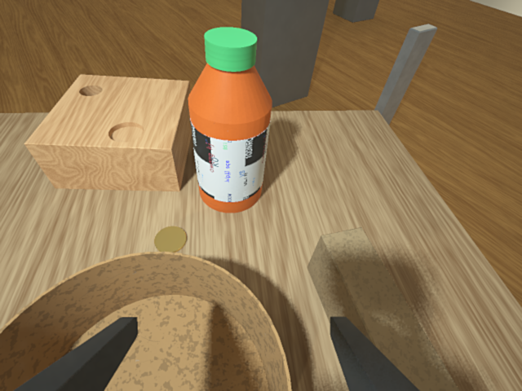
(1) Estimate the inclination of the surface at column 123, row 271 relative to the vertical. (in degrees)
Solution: 2 deg
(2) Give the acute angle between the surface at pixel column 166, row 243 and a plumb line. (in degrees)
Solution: 90 deg
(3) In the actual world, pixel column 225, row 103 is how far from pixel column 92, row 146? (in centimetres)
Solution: 11.4 centimetres
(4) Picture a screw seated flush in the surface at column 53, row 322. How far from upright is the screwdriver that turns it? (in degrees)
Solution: 88 deg
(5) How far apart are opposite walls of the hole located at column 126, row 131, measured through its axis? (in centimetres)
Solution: 2.6 centimetres
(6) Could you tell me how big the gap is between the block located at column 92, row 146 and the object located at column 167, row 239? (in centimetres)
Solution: 3.8 centimetres
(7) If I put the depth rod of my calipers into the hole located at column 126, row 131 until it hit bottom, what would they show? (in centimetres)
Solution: 0.4 centimetres
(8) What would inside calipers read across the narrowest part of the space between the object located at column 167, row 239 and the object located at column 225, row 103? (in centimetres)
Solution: 3.1 centimetres
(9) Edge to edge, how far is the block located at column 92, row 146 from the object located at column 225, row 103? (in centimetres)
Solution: 1.7 centimetres
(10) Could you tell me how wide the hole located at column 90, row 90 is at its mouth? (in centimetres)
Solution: 1.9 centimetres
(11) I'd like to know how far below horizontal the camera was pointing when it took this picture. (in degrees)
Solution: 49 deg
